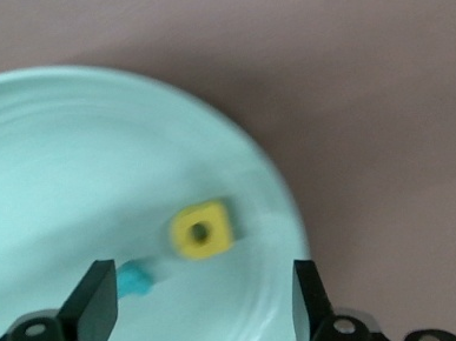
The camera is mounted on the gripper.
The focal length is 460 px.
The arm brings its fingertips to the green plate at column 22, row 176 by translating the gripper 0.081 m left, 0.029 m up and 0.036 m forward.
